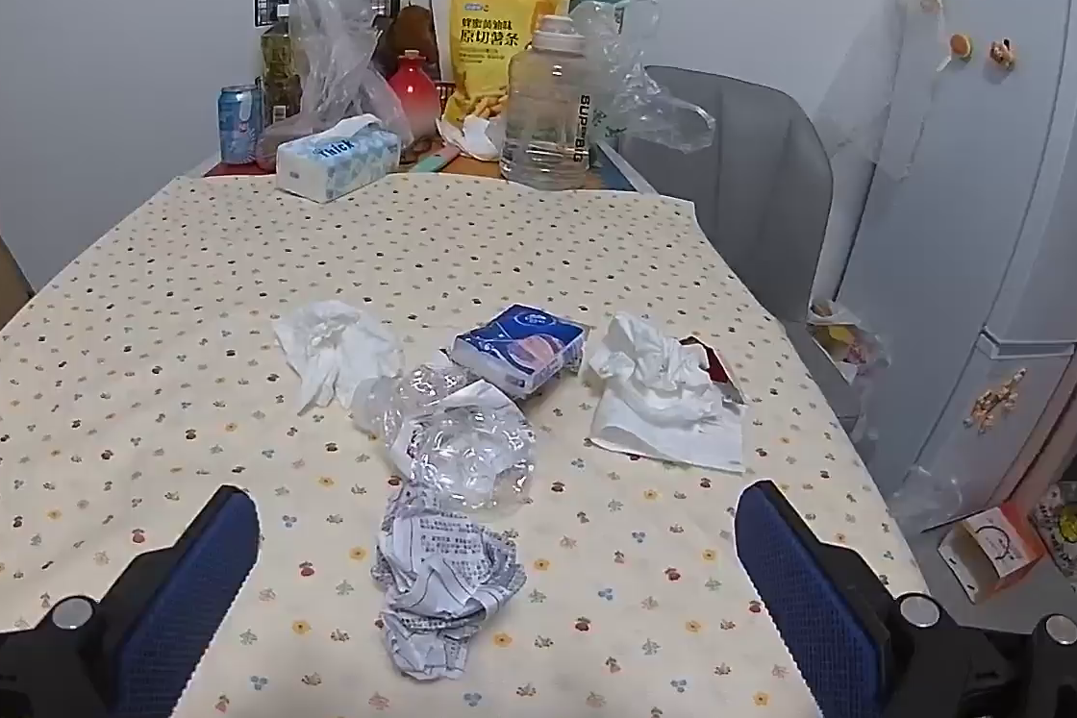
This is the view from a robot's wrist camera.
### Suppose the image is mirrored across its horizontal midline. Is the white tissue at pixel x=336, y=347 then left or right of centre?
Left.

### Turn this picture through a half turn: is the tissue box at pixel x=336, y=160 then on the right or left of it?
Right.

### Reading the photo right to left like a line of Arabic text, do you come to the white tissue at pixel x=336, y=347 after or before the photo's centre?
After.

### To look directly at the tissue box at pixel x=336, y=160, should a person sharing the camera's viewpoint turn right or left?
Left.

